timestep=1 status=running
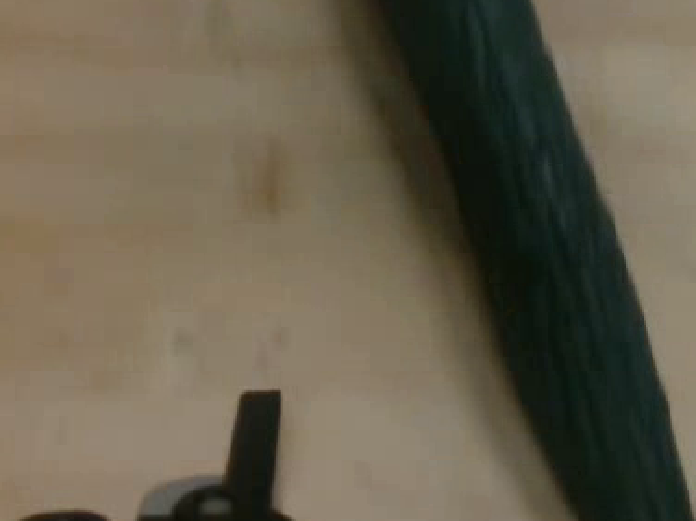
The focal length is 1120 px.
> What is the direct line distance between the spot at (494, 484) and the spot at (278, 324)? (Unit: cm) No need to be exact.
7 centimetres
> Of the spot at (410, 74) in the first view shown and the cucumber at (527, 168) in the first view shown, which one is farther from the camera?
the spot at (410, 74) in the first view shown
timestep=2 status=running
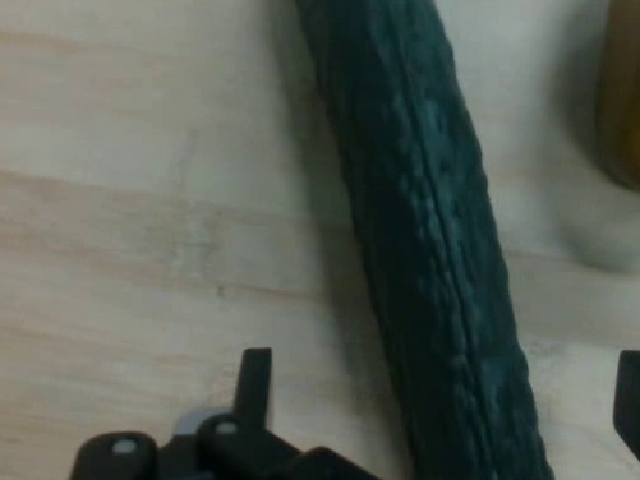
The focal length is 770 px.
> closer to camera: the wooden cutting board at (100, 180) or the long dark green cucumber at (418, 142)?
the long dark green cucumber
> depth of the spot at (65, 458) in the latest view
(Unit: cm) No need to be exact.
23 centimetres
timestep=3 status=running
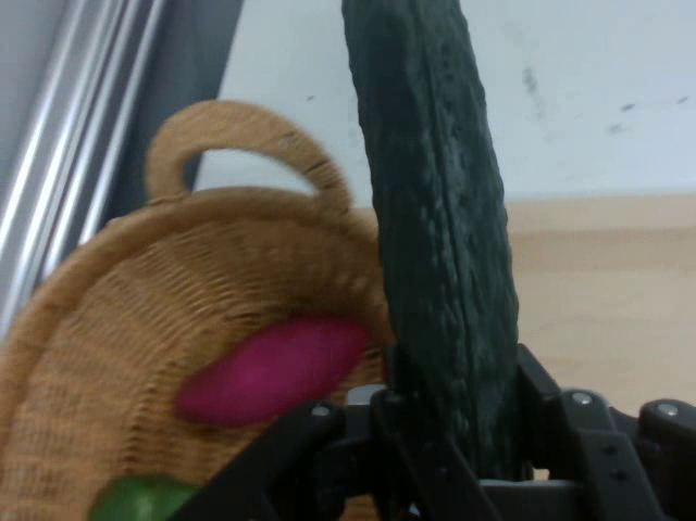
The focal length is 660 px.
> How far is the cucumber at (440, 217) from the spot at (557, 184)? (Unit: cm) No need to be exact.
25 centimetres
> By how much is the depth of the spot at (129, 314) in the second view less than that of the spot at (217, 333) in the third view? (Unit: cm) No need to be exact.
12 centimetres
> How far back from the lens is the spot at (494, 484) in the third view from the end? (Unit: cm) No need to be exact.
30 centimetres
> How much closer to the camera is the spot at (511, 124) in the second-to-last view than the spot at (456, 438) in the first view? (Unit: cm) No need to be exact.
6 centimetres
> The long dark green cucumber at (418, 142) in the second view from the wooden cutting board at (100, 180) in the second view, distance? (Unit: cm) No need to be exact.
10 centimetres
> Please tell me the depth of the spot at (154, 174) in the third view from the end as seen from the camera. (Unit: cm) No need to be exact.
31 centimetres
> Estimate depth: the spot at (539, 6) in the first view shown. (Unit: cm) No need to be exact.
31 centimetres
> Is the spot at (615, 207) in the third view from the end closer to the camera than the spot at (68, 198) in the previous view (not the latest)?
no
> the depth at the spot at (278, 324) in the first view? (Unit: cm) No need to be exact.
31 centimetres
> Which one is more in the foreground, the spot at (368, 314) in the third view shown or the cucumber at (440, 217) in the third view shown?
the cucumber at (440, 217) in the third view shown
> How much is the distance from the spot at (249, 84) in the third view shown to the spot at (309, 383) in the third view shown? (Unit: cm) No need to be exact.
22 centimetres
